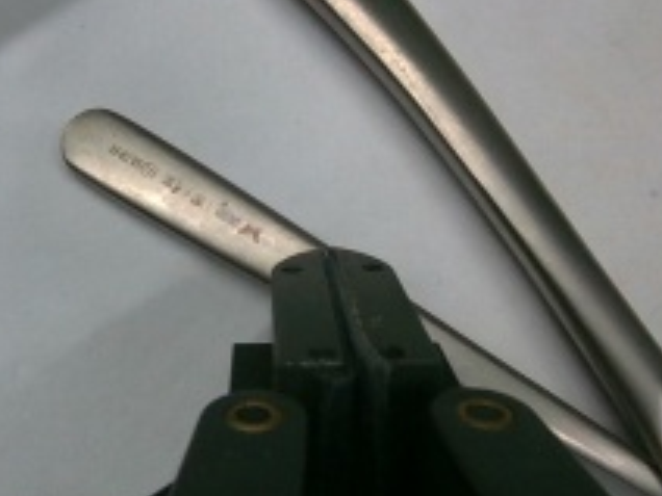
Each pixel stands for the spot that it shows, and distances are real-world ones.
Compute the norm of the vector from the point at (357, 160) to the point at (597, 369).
5.3 cm
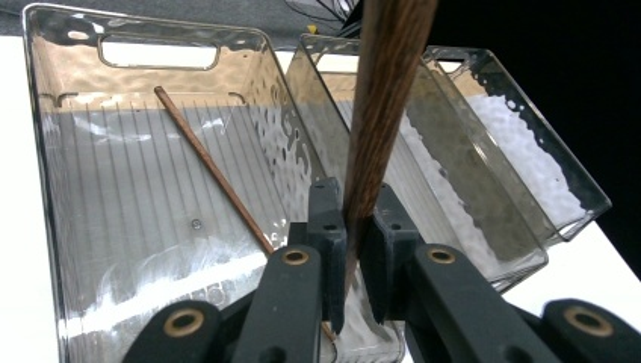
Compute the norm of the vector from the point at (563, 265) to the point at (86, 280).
51.5 cm
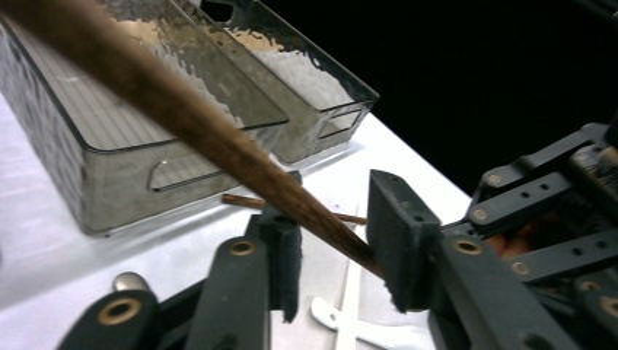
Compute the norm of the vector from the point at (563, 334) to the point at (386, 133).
50.0 cm
